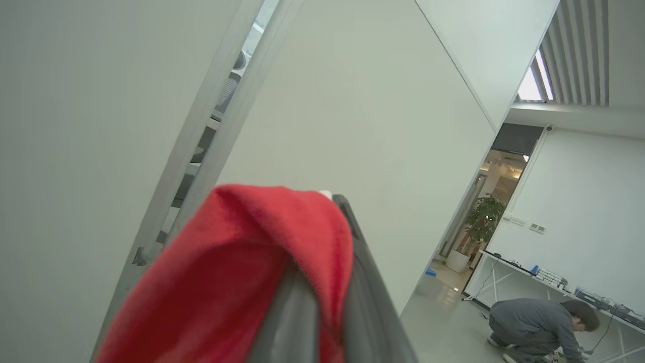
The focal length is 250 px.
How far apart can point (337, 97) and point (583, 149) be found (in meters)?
4.258

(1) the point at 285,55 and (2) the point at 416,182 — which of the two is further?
(2) the point at 416,182

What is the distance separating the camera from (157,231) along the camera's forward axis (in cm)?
44.3

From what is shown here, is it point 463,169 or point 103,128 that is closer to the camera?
point 103,128

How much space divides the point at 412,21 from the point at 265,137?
0.466 metres

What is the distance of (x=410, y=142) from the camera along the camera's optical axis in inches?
28.99

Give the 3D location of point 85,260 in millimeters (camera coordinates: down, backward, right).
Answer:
(130, -392, -389)

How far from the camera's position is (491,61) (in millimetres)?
829

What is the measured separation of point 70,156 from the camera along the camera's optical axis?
0.343 metres

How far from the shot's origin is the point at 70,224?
0.367 meters

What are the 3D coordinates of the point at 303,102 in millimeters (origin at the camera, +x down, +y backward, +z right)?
(-163, -510, -37)

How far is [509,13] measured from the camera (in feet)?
2.642

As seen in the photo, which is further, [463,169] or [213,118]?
[463,169]

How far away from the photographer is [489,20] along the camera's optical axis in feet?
2.470

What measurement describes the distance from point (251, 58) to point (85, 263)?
17.48 inches

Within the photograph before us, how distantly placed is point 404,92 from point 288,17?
0.360 m

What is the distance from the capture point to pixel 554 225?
3.066 meters

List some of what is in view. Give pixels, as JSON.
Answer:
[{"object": "person", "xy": [539, 322]}]
